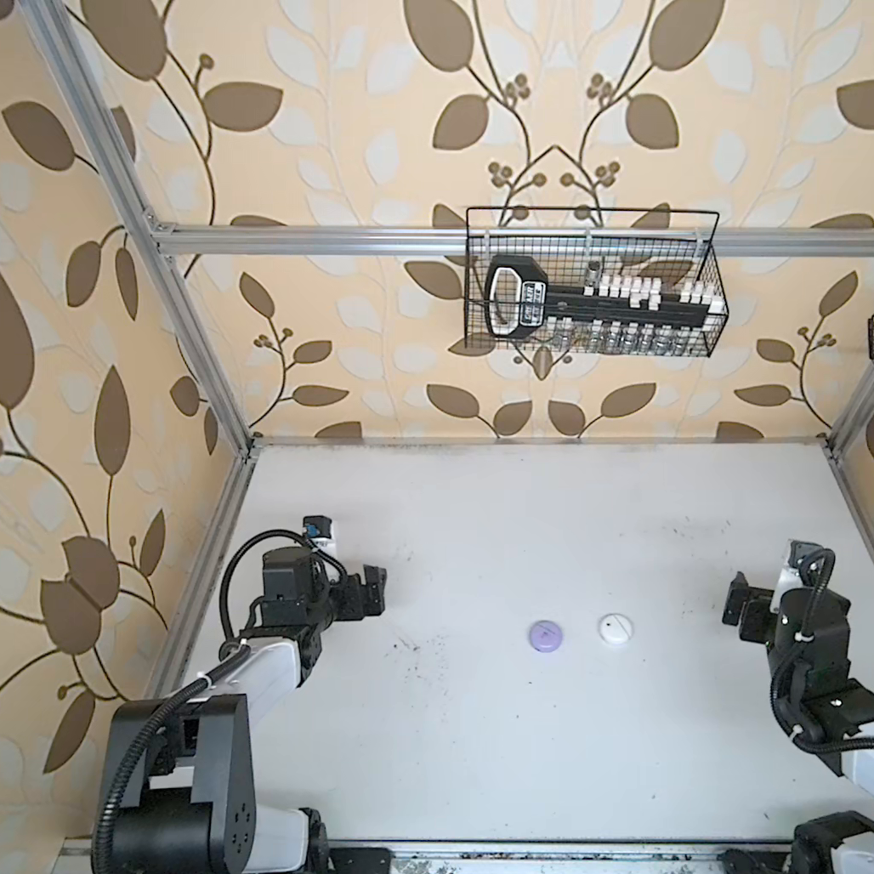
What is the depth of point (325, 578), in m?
0.84
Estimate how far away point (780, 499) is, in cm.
115.6
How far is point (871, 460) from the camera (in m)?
1.17
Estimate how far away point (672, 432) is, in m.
1.25
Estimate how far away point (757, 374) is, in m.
1.14
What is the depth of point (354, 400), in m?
1.19
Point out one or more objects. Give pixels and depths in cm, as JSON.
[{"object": "white earbud charging case", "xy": [616, 628], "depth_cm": 95.5}, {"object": "purple earbud charging case", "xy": [545, 636], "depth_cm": 94.3}]
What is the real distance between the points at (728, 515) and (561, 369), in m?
0.40
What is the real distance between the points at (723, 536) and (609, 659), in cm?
31.9
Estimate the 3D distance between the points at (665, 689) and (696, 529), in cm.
30.3
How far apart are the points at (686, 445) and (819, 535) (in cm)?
29.1
